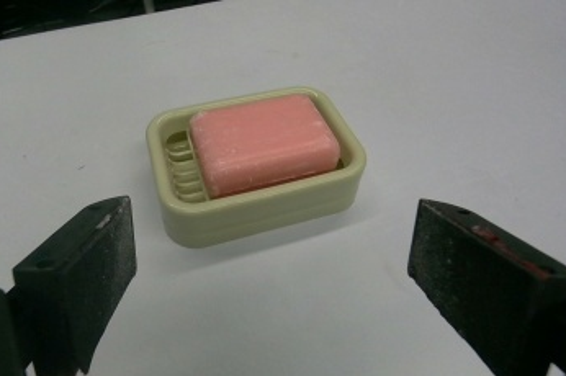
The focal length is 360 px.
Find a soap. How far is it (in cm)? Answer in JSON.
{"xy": [264, 144], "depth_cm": 19.3}
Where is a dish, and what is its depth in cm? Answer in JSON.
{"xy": [251, 210], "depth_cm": 19.2}
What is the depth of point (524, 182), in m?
0.236
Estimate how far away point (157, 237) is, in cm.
21.0
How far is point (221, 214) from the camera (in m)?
0.188
